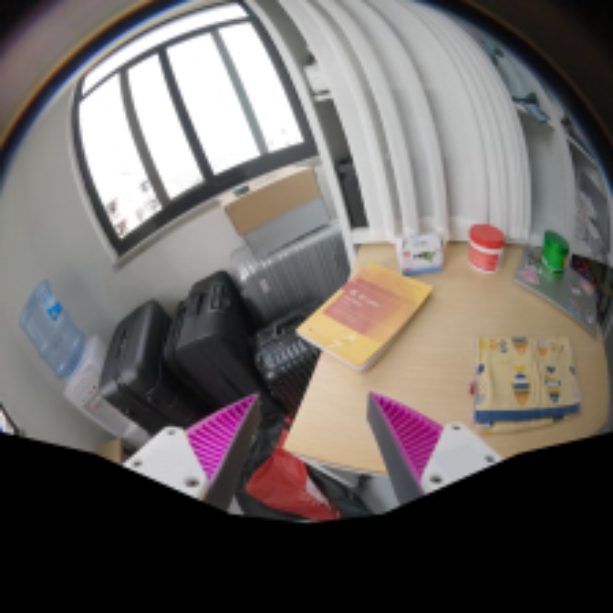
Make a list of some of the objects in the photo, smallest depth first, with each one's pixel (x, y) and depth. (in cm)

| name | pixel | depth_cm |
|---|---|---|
| red and white jar | [485, 242] | 39.2 |
| yellow book | [357, 324] | 41.9 |
| white small box | [422, 253] | 46.9 |
| black suitcase | [135, 379] | 56.2 |
| black suitcase | [206, 346] | 66.4 |
| black suitcase | [285, 359] | 72.5 |
| cardboard box | [283, 206] | 75.7 |
| red bag | [283, 480] | 77.7 |
| silver suitcase | [316, 266] | 88.7 |

